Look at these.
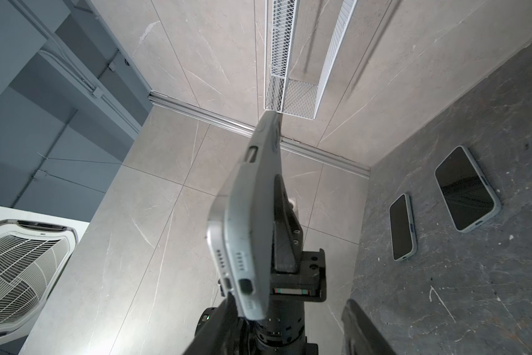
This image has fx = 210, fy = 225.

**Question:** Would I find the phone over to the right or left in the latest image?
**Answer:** right

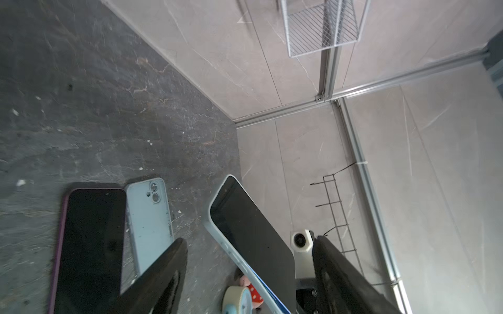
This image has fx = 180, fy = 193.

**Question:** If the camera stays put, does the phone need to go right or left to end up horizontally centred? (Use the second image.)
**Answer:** right

